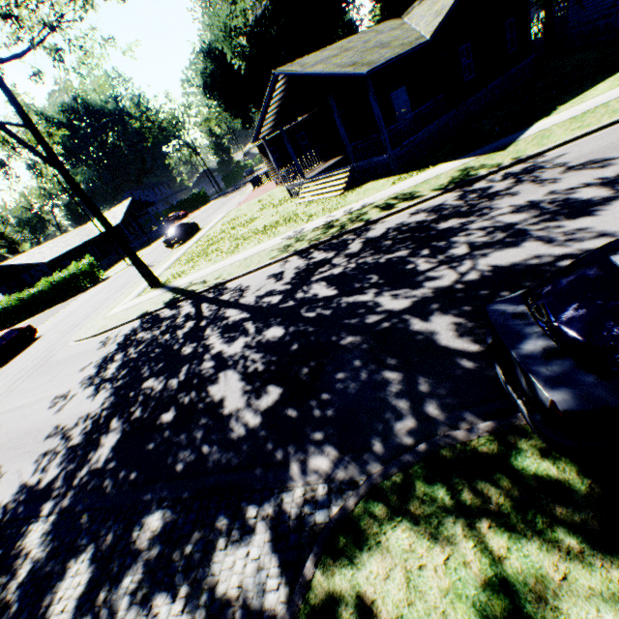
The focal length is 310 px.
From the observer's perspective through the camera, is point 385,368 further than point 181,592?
Yes

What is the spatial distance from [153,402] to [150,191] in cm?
8493

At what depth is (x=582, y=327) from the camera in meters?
2.83

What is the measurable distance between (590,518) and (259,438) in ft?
13.8

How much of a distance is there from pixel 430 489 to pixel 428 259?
17.9 feet

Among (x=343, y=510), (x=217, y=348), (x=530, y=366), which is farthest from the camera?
(x=217, y=348)

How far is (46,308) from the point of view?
3847 cm

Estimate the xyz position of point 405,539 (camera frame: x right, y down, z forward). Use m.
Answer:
(0.98, 2.35, 3.16)

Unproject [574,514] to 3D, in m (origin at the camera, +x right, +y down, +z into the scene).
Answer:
(2.36, 1.83, 2.77)

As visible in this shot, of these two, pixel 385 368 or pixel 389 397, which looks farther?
pixel 385 368

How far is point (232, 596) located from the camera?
349cm

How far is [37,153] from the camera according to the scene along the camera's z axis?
50.2 ft

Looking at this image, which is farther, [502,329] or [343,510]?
[343,510]

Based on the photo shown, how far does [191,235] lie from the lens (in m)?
31.9

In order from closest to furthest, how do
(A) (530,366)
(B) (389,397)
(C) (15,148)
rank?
(A) (530,366), (B) (389,397), (C) (15,148)

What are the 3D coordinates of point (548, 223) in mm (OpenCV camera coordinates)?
(5073, -1814, 6559)

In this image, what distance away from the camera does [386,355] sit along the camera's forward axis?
5.54 metres

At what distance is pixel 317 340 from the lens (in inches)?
269

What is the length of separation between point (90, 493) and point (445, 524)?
654 centimetres

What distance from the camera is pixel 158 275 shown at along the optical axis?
21.8m

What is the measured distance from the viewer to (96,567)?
4594 mm

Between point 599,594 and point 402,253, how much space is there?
23.2ft

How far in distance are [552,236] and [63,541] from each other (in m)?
10.6
